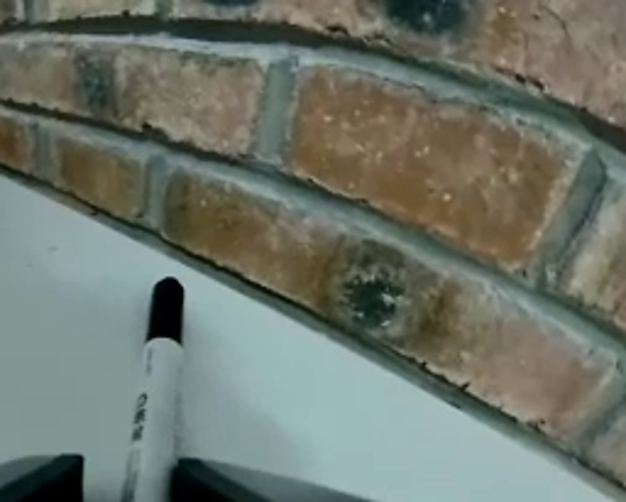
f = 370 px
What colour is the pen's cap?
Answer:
The pen's cap is black.
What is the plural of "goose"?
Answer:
Geese
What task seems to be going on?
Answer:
The gripper seems to be picking up or holding a pen over a white surface.
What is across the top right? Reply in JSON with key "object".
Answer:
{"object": "bricks"}
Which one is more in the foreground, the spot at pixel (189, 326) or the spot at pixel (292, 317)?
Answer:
spot at pixel (189, 326)
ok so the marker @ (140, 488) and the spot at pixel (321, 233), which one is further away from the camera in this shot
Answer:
spot at pixel (321, 233)
